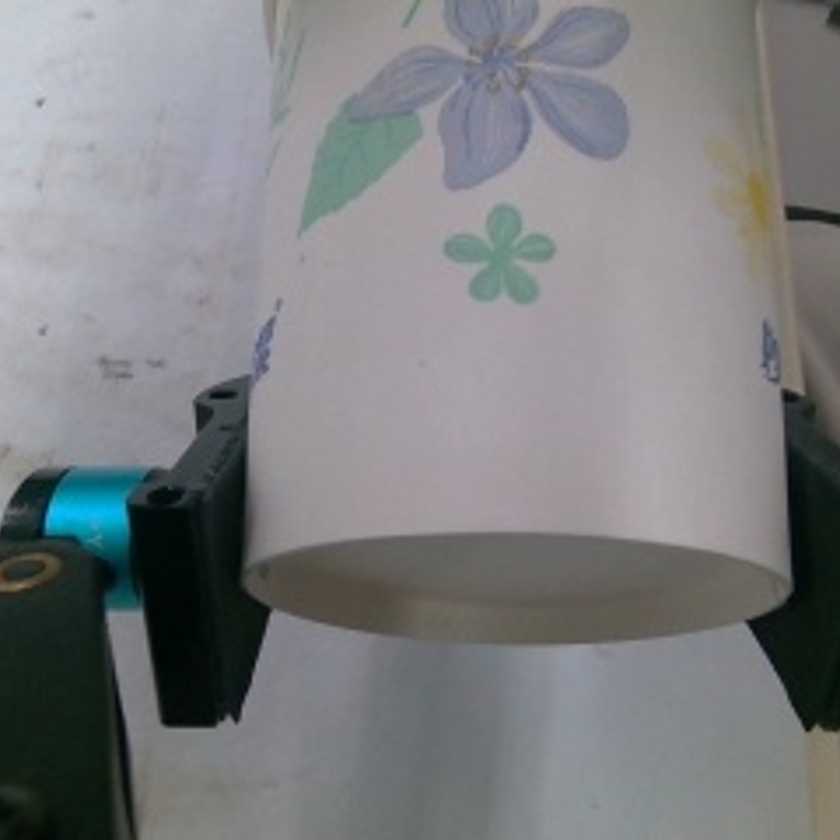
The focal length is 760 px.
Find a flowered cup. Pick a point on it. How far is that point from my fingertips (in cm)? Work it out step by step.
Where the fingertips would meet: at (492, 470), depth ~ 11.4 cm
Flowered cup: at (523, 330), depth ~ 5.7 cm
Forward = object depth - fingertip depth = 5.7 - 11.4 = -5.7 cm
Right of the fingertips ~ -0.2 cm
Down from the fingertips ~ -1.4 cm
Distance = sqrt(forward**2 + right**2 + down**2) = sqrt((-5.7)**2 + (-0.2)**2 + (-1.4)**2) = 5.9 cm
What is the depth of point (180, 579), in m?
0.065
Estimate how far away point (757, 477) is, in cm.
6.3
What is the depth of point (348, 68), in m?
0.068
